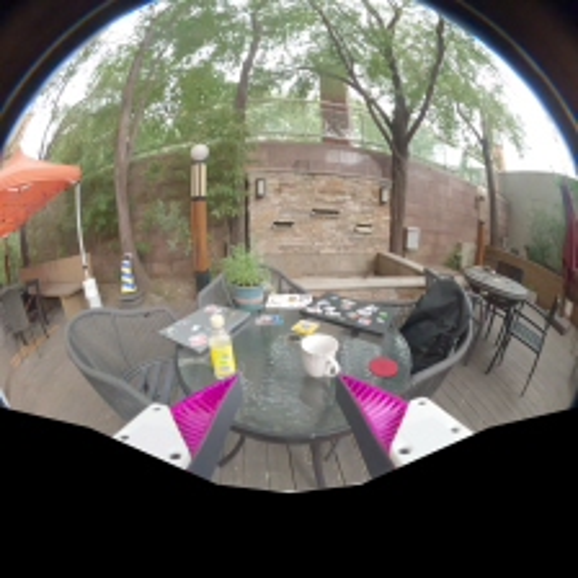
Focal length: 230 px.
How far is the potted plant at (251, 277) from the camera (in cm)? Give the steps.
Actual span ≈ 17.1 cm
Edge pixels: (225, 277), (267, 277)
Span in the image = 267 − 225 = 42 px
Depth = focal length × actual span / span in the image = 230 × 17.1 / 42 = 93.6 cm
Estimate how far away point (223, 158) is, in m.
2.535
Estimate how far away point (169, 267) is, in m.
3.049
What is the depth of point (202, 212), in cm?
245.6
